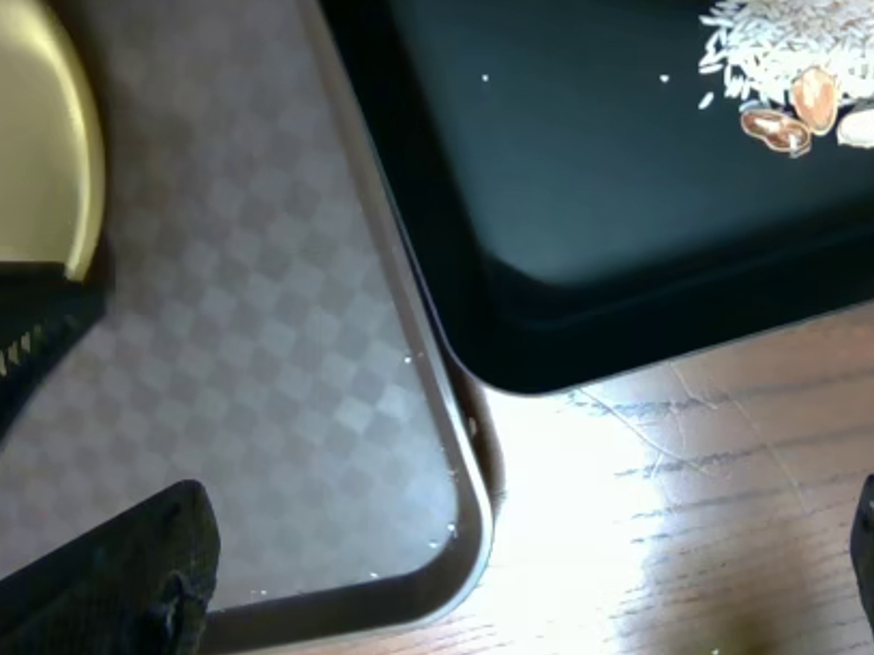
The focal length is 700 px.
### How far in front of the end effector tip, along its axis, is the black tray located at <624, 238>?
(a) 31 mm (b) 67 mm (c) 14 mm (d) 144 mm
d

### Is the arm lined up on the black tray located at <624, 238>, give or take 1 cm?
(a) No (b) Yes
a

